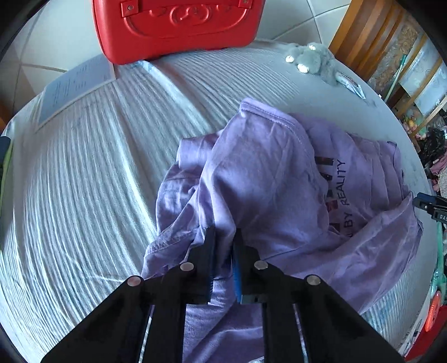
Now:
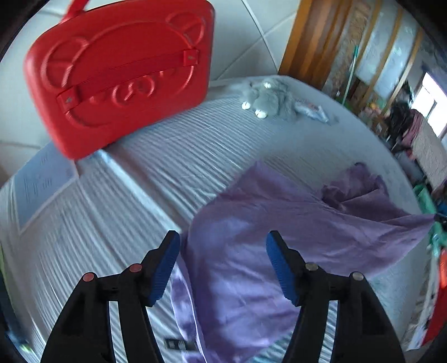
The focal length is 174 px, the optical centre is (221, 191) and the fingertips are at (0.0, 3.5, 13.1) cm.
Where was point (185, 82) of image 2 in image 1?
[237, 21]
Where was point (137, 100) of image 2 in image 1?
[191, 23]
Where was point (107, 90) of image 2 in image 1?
[166, 7]
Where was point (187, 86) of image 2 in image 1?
[239, 24]
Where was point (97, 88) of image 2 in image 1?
[158, 4]
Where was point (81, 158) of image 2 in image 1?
[123, 65]
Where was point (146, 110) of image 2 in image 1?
[197, 34]
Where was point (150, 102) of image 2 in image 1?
[202, 28]
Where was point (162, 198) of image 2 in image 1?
[194, 97]
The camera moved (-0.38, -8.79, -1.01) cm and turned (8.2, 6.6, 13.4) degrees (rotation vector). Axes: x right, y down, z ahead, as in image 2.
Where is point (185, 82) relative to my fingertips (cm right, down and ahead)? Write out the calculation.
Same point in image 1: (237, 21)
Lens distortion: too large to triangulate
Estimated depth ≈ 24.8 cm
Right of the camera ≈ -6.2 cm
Down from the camera ≈ -18.4 cm
Offset = (right, down, depth) − fingertips = (-6.2, -18.4, 24.8) − (0.0, 3.5, 13.1) = (-6.2, -21.9, 11.7) cm
Between the fingers? no
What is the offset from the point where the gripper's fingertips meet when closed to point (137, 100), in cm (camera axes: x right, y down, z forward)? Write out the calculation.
Same point in image 1: (191, 23)
Lens distortion: too large to triangulate
Estimated depth ≈ 21.5 cm
Right of the camera ≈ -12.8 cm
Down from the camera ≈ -13.8 cm
Offset = (right, down, depth) − fingertips = (-12.8, -13.8, 21.5) − (0.0, 3.5, 13.1) = (-12.8, -17.3, 8.4) cm
Between the fingers? no
